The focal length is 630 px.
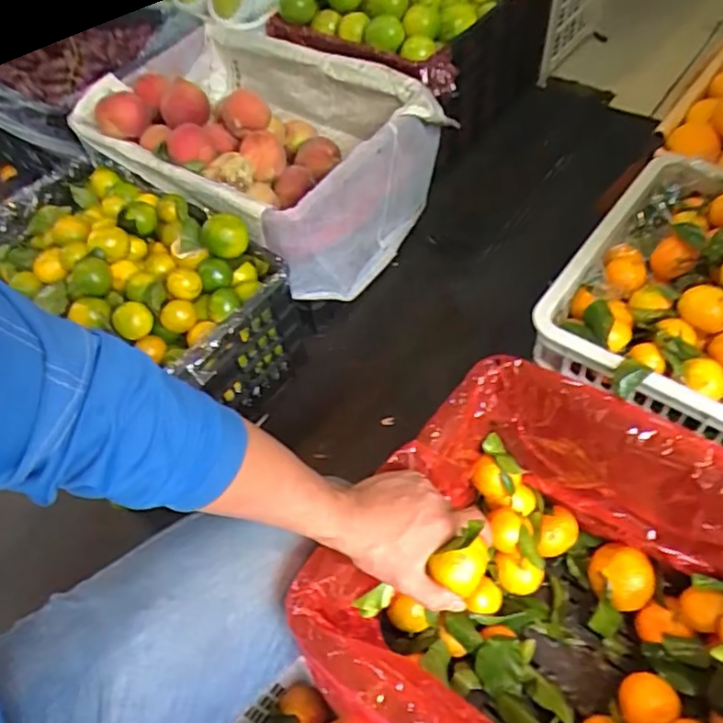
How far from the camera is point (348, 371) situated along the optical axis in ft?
3.05

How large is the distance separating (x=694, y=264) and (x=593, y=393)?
0.618 feet

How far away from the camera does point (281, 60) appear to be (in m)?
0.83

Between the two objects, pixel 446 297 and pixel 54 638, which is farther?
pixel 446 297

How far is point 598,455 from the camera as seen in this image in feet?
2.06

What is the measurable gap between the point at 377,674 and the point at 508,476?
0.967 ft

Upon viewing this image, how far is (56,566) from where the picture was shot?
2.702 ft

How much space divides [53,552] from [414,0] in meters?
0.80

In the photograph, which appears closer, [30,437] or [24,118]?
[30,437]

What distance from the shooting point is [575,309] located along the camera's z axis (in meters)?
0.70

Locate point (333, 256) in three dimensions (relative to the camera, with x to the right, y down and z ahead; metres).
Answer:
(-0.037, -0.137, 0.820)

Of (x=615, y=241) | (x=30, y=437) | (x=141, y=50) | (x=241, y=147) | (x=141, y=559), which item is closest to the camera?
(x=30, y=437)

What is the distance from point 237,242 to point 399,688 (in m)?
0.51

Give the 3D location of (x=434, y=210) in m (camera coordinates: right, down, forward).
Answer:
(0.118, -0.241, 1.003)

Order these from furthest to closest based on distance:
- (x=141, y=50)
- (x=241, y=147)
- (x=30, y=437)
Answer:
(x=141, y=50)
(x=241, y=147)
(x=30, y=437)

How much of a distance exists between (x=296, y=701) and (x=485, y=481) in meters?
0.31

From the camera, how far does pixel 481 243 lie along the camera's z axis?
1.00 m

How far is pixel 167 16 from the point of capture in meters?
0.91

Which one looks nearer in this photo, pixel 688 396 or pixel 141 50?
pixel 688 396

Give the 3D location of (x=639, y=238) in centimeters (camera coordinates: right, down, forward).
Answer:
(32.6, -14.4, 73.5)

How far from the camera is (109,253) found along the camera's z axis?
0.78 meters

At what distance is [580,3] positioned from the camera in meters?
1.03

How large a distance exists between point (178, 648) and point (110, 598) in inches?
2.72
